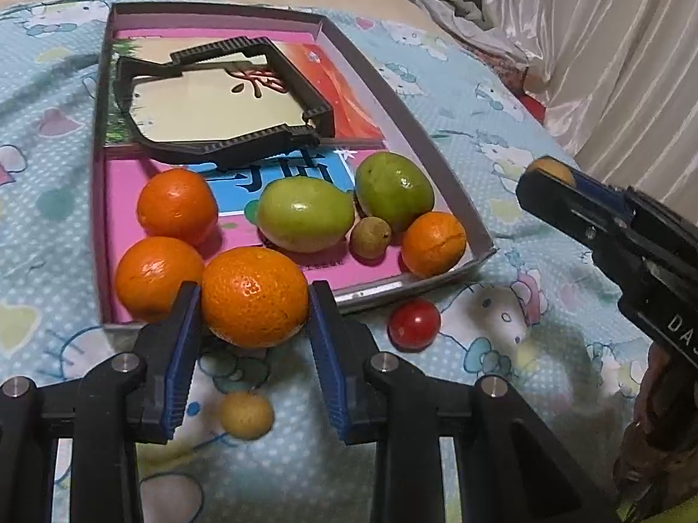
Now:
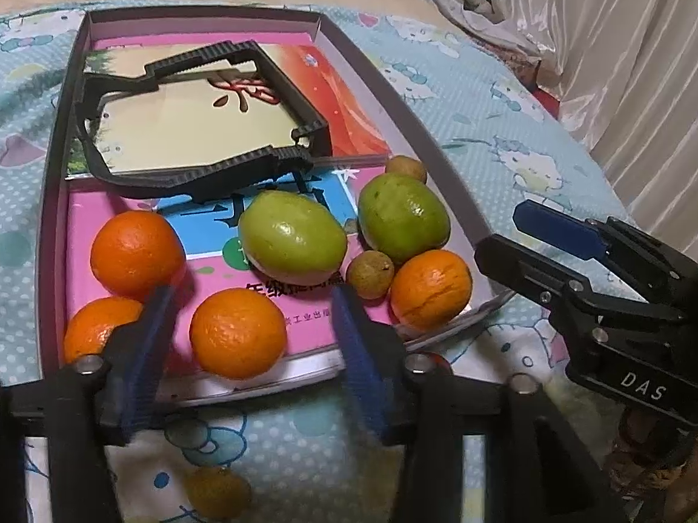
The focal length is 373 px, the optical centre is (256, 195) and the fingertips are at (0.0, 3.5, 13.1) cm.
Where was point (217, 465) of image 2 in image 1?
[244, 391]
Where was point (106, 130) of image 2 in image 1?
[138, 107]
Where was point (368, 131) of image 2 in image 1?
[364, 119]
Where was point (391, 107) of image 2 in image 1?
[384, 100]
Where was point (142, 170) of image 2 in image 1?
[171, 142]
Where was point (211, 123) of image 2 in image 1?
[230, 105]
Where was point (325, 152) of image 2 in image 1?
[328, 134]
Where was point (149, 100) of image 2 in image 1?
[174, 84]
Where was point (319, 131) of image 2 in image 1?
[325, 115]
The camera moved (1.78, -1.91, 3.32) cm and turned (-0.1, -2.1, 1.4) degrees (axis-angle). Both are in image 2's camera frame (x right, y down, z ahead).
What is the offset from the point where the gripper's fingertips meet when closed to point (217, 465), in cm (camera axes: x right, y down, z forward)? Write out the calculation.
Same point in image 1: (244, 391)
Lens distortion: too large to triangulate
Depth by eye: about 11.9 cm
Right of the camera: about -1.6 cm
Down from the camera: about 10.8 cm
From the fingertips = (right, down, depth) - fingertips = (-1.6, 10.8, 11.9) - (0.0, 3.5, 13.1) = (-1.6, 7.3, -1.2) cm
If I closed now, would that point be between the fingertips? no
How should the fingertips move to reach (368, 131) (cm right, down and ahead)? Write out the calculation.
Same point in image 1: (364, 119)
Lens distortion: too large to triangulate
Depth by eye: about 25.1 cm
Right of the camera: about 7.8 cm
Down from the camera: about -4.5 cm
From the fingertips = (right, down, depth) - fingertips = (7.8, -4.5, 25.1) - (0.0, 3.5, 13.1) = (7.8, -8.0, 12.0) cm
If I closed now, would that point be between the fingertips? no
